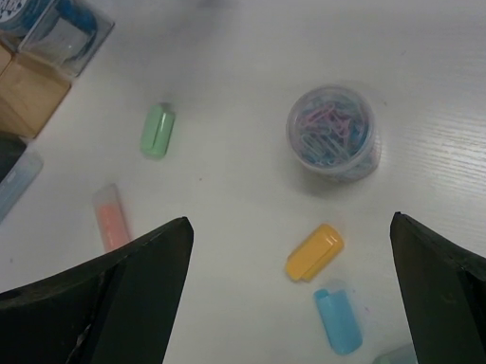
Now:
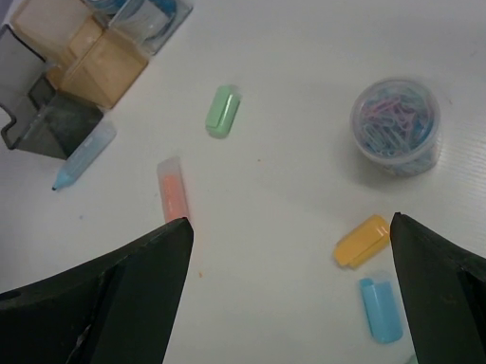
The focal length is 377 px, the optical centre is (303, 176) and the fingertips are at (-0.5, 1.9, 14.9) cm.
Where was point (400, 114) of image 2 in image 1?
[336, 121]
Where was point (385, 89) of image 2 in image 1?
[319, 97]
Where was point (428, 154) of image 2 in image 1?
[368, 157]
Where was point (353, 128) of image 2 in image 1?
[290, 140]
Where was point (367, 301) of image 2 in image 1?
[324, 313]
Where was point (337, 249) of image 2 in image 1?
[289, 263]
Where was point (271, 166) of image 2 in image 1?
[213, 184]
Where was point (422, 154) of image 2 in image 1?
[363, 159]
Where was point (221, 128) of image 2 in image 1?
[157, 149]
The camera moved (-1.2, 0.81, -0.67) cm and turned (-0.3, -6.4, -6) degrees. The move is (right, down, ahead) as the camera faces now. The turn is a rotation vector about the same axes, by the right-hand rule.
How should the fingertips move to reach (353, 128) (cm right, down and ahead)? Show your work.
Match in image 1: (290, 140)
Lens distortion: small
Corrected for the turn = (290, 140) rotated by (0.3, 6.4, 6) degrees = (336, 139)
Shift in x = 336 − 353 = -17 px
Pixels from centre = 336 − 303 = 33 px
Depth = (focal length × move right − pixels from centre × move ahead) ÷ shift = (377 × (-1.2) − 33 × (-0.67)) ÷ (-17) = (-452.4 − (-22.11)) ÷ (-17) = -430.29 ÷ (-17) = 25.3 cm
Right of the camera = (x − centre x) × depth ÷ focal length = (353 − 303) × 25.3 ÷ 377 = 3.4 cm
Down from the camera = (y − centre y) × depth ÷ focal length = (128 − 176) × 25.3 ÷ 377 = -3.2 cm
From the fingertips = (right, down, depth) − fingertips = (3.4, -3.2, 25.3) − (-0.5, 1.9, 14.9) = (3.9, -5.1, 10.4) cm
Between the fingers? no
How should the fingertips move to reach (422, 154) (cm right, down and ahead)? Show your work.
Match in image 1: (363, 159)
Lens distortion: small, but the shift is too small to rely on once the turn is undone
Depth by eye ≈ 24.8 cm
Right of the camera = (x − centre x) × depth ÷ focal length = (422 − 303) × 24.8 ÷ 377 = 7.8 cm
Down from the camera = (y − centre y) × depth ÷ focal length = (154 − 176) × 24.8 ÷ 377 = -1.4 cm
From the fingertips = (right, down, depth) − fingertips = (7.8, -1.4, 24.8) − (-0.5, 1.9, 14.9) = (8.3, -3.3, 9.9) cm
Between the fingers? no
